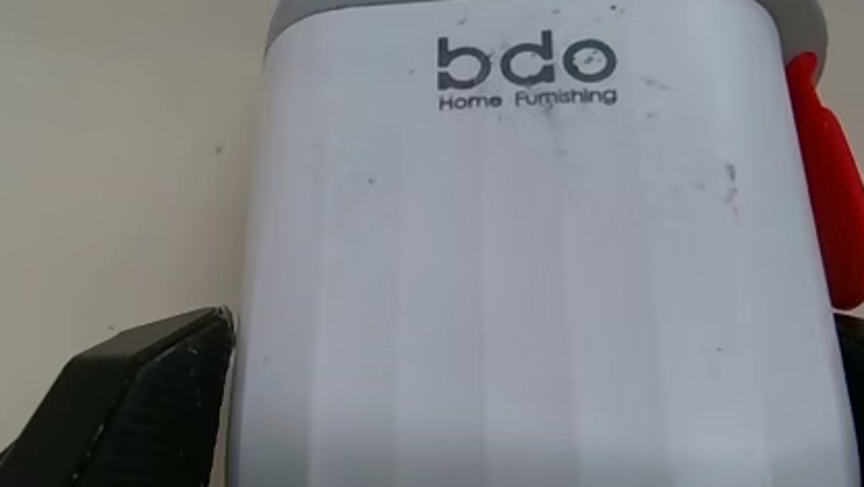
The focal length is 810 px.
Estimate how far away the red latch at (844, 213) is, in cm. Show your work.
Real span ≈ 3.2 cm
Edges: (811, 54), (863, 303)
Apparent span = √((863 - 811)² + (303 - 54)²) = 254 px
Depth = focal length · real span / apparent span = 810 · 3.2 / 254 = 10.2 cm
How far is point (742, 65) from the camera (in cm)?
8.7
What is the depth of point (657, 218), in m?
0.076
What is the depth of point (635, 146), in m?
0.081
